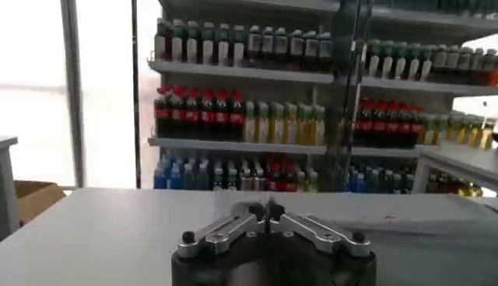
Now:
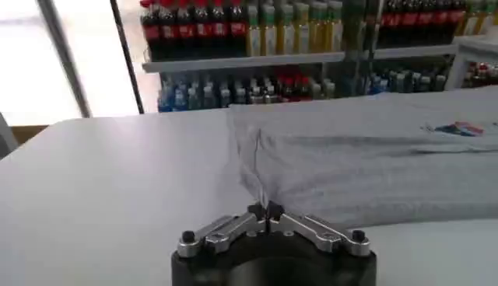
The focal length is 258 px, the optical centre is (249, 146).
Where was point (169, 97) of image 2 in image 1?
[165, 169]
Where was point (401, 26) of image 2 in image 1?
[372, 131]
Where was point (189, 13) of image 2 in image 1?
[196, 102]
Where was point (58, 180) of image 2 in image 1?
[82, 237]
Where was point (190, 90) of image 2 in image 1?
[186, 165]
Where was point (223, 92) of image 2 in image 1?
[217, 170]
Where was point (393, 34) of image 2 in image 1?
[366, 137]
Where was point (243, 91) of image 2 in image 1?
[235, 171]
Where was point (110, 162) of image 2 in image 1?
[125, 227]
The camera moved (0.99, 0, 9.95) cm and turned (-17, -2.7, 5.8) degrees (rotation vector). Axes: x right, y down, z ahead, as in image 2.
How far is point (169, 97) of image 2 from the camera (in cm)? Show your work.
In image 1: (165, 169)
Lens distortion: small
Corrected for the turn = (165, 169) rotated by (17, 2.7, -5.8) degrees = (176, 100)
Shift in x = 176 - 169 = 7 px, too small to triangulate
Depth: about 122.3 cm
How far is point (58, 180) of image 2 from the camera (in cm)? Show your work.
In image 1: (82, 237)
Lens distortion: small
Corrected for the turn = (82, 237) rotated by (17, 2.7, -5.8) degrees = (114, 170)
Shift in x = 114 - 58 = 56 px
Pixels from centre = 114 - 249 = -135 px
Depth = (focal length * move right - pixels from centre * move ahead) / shift = (258 * 0.99 - (-135) * 9.95) / 56 = (255.42 - (-1343.25)) / 56 = 1598.67 / 56 = 28.5 cm
